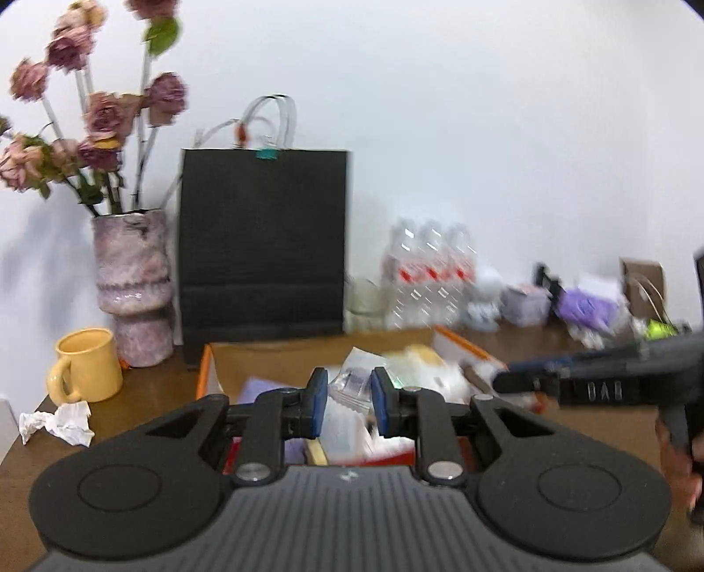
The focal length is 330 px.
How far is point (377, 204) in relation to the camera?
621 mm

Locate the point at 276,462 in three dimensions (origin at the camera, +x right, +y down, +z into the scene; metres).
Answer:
(-0.016, 0.036, 0.062)

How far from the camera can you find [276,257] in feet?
1.56

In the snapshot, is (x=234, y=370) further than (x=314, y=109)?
No

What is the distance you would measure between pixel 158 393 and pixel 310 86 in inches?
22.55

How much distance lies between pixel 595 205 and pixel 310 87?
36.55 inches

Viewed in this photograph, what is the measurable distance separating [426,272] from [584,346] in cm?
40.1

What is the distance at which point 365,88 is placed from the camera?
0.55 meters

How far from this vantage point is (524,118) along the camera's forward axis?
0.67 m

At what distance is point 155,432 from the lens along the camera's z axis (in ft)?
0.23

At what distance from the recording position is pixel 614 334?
0.61 m

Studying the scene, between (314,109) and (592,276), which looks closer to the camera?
(314,109)

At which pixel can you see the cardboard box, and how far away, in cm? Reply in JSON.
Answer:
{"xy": [307, 347], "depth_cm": 43.0}

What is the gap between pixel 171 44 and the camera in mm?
232

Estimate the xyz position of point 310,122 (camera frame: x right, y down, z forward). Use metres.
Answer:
(-0.073, -0.315, 0.541)

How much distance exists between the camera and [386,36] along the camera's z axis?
528 mm

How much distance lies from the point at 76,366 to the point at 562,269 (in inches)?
44.40

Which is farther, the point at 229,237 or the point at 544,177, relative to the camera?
the point at 544,177
